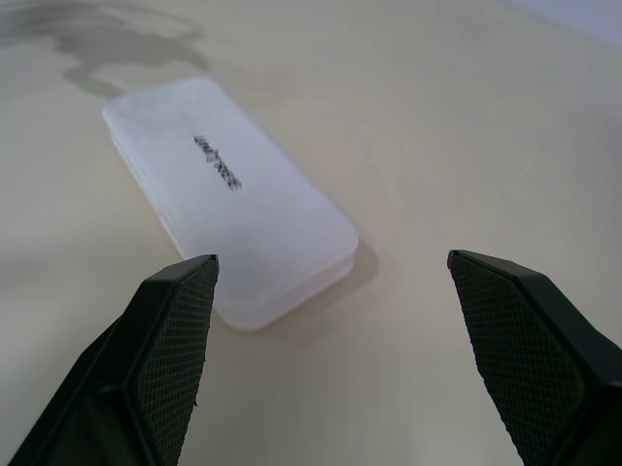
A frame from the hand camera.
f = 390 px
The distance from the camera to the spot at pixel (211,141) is 24.1 centimeters.
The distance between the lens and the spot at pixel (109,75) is 32.7 centimeters.
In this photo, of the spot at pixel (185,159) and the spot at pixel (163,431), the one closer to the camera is the spot at pixel (163,431).
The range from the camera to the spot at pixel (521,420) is 7.0 centimeters.
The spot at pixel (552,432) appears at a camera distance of 6.2 centimeters.
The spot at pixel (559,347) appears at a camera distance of 6.1 centimeters.
